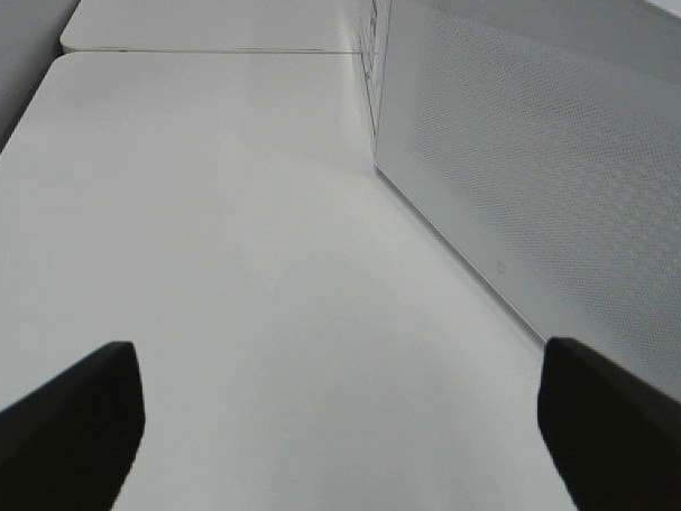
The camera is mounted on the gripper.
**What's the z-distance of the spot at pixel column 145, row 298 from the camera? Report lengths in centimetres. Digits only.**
44

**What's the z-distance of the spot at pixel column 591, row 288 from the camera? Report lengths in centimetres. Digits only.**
35

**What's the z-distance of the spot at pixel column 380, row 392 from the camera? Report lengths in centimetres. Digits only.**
39

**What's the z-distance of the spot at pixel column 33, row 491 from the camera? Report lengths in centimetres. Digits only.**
8

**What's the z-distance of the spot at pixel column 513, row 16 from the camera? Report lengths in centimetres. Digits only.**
32

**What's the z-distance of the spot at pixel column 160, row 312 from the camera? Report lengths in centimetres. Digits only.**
43

